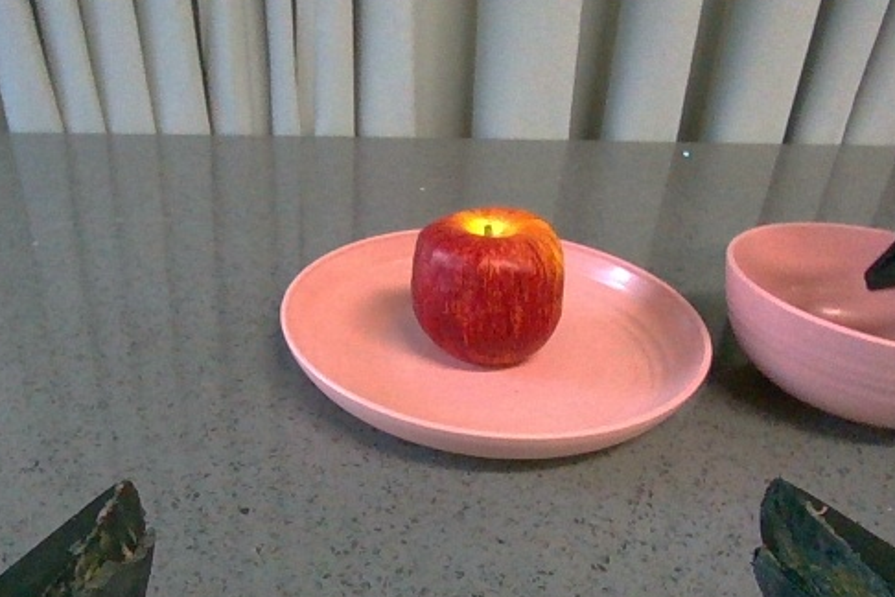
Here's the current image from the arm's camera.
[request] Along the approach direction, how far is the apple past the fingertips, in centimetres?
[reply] 20 centimeters
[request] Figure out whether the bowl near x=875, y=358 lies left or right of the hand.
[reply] right
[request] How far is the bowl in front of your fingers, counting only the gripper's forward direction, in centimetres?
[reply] 15 centimeters
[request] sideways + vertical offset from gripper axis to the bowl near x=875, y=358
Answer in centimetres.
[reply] right by 18 centimeters, down by 7 centimeters
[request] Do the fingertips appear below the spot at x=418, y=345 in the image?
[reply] yes
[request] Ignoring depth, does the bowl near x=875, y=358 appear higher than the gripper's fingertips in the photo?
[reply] yes
